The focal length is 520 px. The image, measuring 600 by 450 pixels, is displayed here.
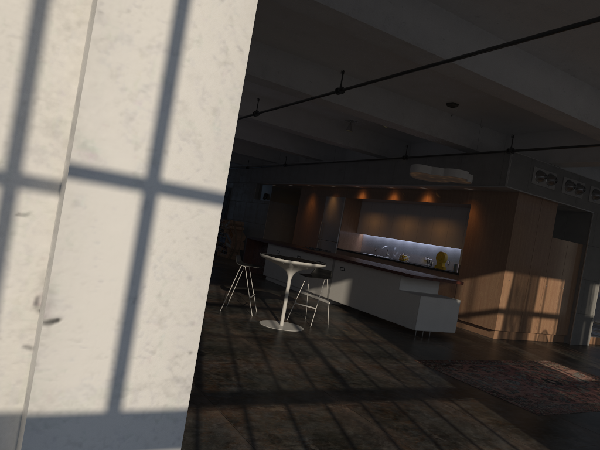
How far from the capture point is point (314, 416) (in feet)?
12.8

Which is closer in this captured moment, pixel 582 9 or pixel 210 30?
pixel 210 30

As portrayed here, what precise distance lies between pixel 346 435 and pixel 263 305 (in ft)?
17.2

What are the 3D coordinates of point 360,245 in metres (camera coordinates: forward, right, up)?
(14.51, 1.08, -0.26)

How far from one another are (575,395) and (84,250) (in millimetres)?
6135

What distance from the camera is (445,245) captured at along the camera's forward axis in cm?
1152

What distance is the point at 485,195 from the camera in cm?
1004

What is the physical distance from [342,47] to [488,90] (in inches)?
83.5

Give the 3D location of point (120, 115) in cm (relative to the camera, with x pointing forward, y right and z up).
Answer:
(131, -51, 31)

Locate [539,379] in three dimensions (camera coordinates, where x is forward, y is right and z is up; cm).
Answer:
(652, 274, -180)

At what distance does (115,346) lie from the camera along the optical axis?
4.46 ft

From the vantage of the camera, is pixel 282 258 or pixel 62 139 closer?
pixel 62 139

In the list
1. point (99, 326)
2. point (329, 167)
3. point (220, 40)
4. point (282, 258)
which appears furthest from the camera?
point (329, 167)

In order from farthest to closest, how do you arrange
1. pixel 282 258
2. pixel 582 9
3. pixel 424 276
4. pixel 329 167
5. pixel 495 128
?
pixel 329 167 > pixel 495 128 > pixel 424 276 > pixel 282 258 > pixel 582 9

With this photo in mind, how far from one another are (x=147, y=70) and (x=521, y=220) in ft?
30.0

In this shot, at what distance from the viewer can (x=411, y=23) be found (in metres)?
5.39

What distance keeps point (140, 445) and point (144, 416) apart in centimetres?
8

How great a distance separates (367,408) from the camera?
428 centimetres

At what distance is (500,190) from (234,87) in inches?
350

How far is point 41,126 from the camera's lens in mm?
1343

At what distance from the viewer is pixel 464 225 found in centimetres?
1113

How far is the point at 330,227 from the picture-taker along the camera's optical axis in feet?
47.3

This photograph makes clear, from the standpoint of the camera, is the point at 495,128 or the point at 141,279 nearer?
the point at 141,279
